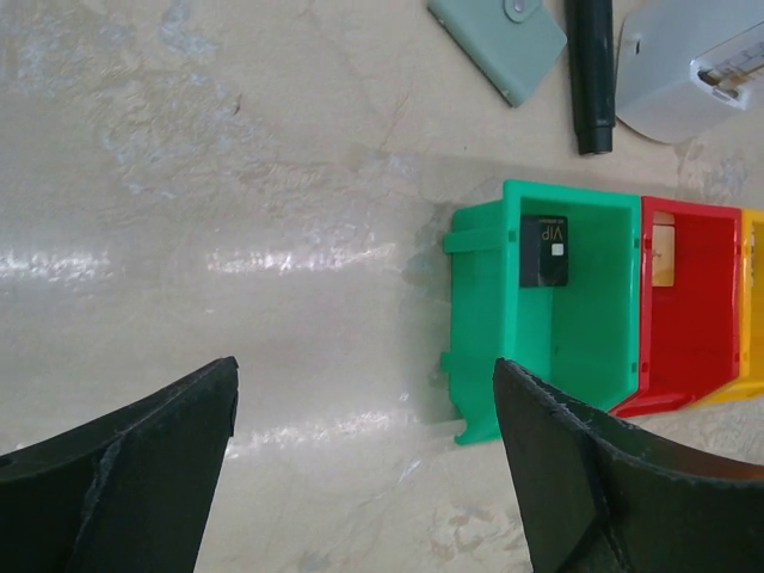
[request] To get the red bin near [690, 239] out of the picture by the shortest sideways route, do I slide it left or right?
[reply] right
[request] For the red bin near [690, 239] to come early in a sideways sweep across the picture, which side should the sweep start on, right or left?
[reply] right
